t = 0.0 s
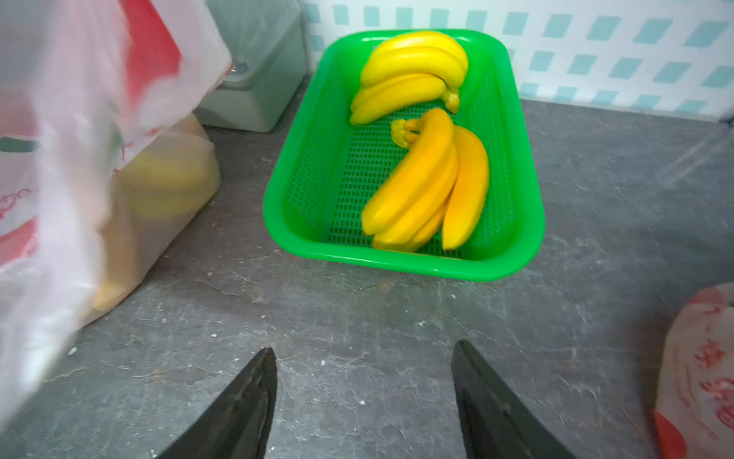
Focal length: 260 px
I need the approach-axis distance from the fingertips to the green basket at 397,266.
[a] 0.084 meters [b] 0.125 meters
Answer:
[b] 0.125 meters
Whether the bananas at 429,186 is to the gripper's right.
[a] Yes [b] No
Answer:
[a] Yes
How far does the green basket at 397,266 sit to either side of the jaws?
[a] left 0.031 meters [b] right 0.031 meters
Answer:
[b] right 0.031 meters
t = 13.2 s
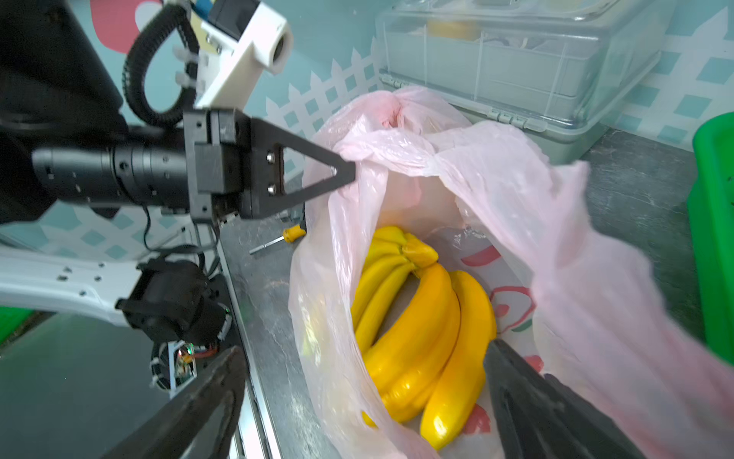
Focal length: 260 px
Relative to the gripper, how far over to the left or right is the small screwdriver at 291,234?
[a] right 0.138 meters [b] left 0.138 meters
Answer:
[b] left 0.138 meters
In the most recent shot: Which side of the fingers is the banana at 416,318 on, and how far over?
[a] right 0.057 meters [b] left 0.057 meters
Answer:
[a] right 0.057 meters
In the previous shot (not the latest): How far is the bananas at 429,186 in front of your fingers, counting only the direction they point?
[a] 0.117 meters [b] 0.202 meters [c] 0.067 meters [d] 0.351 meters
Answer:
[b] 0.202 meters
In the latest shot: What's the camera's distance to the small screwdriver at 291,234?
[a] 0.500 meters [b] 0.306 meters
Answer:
[a] 0.500 meters
